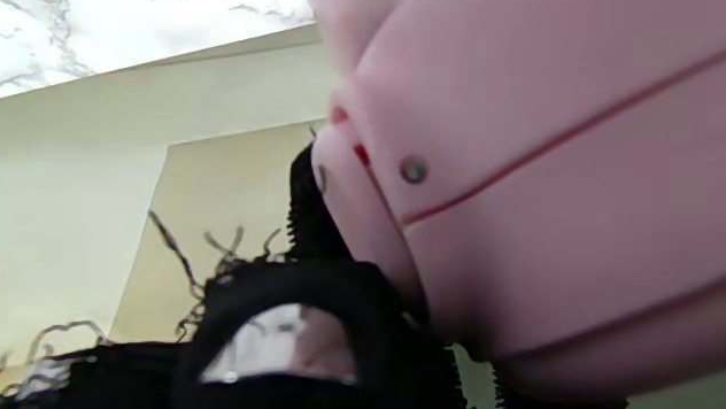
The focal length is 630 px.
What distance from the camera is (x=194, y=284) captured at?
1.493ft

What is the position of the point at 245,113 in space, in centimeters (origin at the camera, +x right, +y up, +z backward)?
(-8.5, 6.7, -48.3)

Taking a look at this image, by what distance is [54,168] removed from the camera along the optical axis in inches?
17.79

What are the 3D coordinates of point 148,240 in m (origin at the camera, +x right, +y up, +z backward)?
(-0.147, -0.026, -0.457)

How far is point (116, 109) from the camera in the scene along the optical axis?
1.510 feet

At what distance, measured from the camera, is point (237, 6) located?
1.137 feet

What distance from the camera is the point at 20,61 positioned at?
34.8 centimetres

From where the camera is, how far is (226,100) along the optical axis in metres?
0.48

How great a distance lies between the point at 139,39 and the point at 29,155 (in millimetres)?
150

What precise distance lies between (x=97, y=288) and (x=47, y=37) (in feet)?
0.58

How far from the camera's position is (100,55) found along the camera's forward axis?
36.1 cm

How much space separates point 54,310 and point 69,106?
137 millimetres

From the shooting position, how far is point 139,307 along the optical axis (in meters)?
0.44

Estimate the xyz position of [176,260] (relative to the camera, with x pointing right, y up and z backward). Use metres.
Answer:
(-0.129, -0.040, -0.457)

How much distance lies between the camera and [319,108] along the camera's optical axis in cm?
49.5
